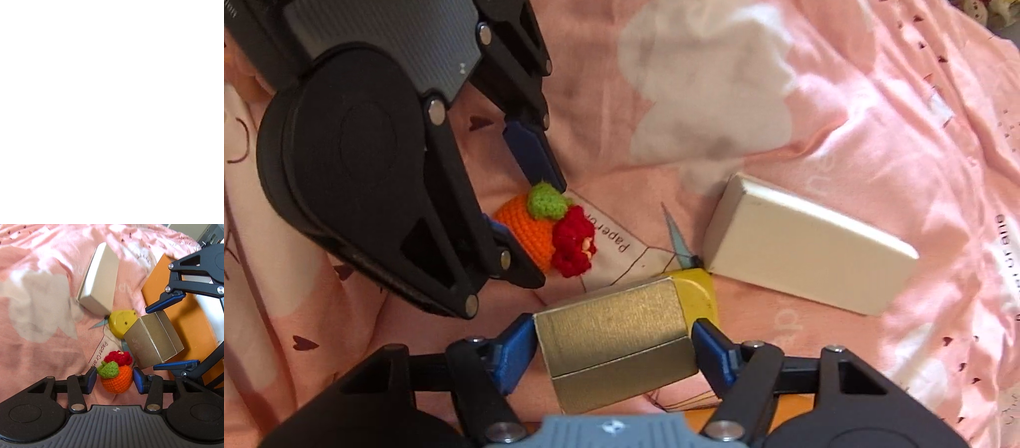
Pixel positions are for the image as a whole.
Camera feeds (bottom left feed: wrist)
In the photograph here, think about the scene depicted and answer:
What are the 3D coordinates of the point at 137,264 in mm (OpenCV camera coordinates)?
(67, -194, 308)

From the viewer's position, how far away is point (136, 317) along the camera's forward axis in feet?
0.819

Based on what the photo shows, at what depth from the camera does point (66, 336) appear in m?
0.153

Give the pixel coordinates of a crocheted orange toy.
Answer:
(117,380)

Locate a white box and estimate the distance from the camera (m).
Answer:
(98, 286), 0.205 m

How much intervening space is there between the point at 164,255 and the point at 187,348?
7.25 inches

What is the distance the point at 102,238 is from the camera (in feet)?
0.920

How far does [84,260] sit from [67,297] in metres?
0.101

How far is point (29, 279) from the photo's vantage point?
125 millimetres

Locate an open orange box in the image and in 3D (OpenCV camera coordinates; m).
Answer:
(189, 320), at (0.121, -0.025, 0.174)

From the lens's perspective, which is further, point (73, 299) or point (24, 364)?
point (73, 299)

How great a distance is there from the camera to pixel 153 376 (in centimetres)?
10.4

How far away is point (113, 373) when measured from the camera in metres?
0.135

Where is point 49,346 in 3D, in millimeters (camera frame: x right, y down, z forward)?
(-68, 11, 129)

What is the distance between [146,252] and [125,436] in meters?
0.473

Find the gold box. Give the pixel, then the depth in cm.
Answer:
(152, 343), 14.8 cm

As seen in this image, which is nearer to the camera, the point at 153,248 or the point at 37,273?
the point at 37,273

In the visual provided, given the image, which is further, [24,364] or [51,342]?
[51,342]

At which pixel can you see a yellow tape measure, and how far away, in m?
(122, 323), 0.234 m

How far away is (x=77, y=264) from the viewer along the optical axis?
8.03 inches

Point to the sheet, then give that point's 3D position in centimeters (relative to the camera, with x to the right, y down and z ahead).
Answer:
(29, 301), at (-9.1, -3.8, 11.8)

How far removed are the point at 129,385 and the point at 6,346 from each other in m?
0.137

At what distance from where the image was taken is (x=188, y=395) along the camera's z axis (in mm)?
62
